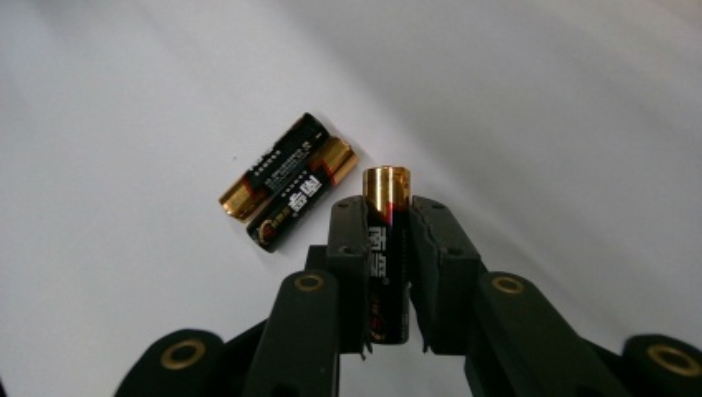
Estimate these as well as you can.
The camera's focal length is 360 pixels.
Query: Turned a quarter turn clockwise, would the AA battery @ 278,164 sit above the black-and-copper battery @ 386,179 in the picture?
Result: yes
Query: Should I tell a person facing the camera to turn to their left from the black-and-copper battery @ 386,179 to find the AA battery @ 278,164?
Result: no
